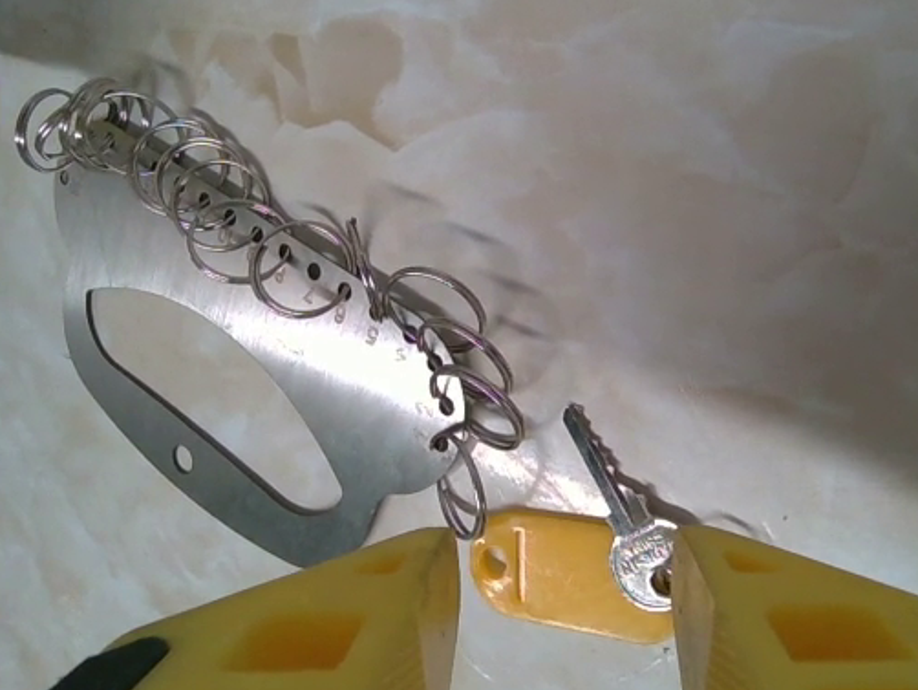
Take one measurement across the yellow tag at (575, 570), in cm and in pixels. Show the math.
True size: about 2.4 cm
Endpoints: (564, 626), (587, 518)
Size in the image = sqrt((587 - 564)^2 + (626 - 518)^2) = 110 px
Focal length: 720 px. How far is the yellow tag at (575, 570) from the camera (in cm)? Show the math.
Depth = focal length * true size / size in the image = 720 * 2.4 / 110 = 15.7 cm
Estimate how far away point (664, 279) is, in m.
0.14
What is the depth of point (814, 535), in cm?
12.8
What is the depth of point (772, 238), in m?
0.13
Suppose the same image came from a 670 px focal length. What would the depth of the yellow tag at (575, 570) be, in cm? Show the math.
Depth = focal length * true size / size in the image = 670 * 2.4 / 110 = 14.6 cm
